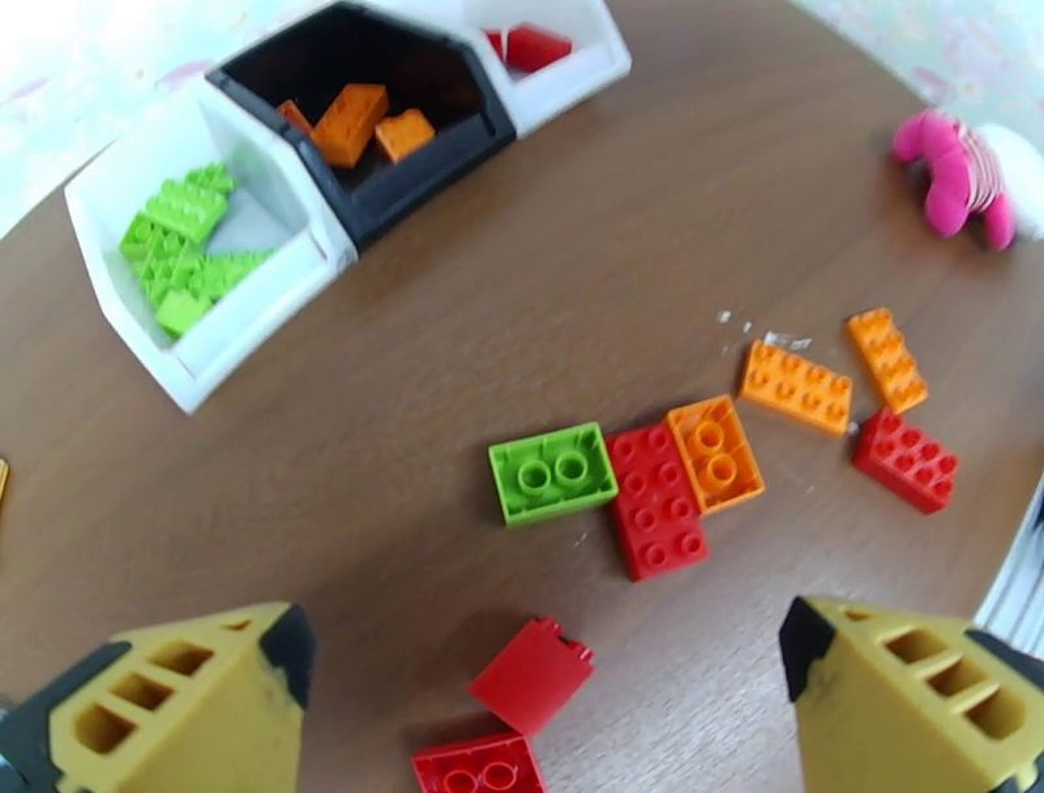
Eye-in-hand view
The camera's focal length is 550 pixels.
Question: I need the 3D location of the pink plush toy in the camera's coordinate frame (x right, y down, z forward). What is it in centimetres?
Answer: (33.3, -17.5, 29.0)

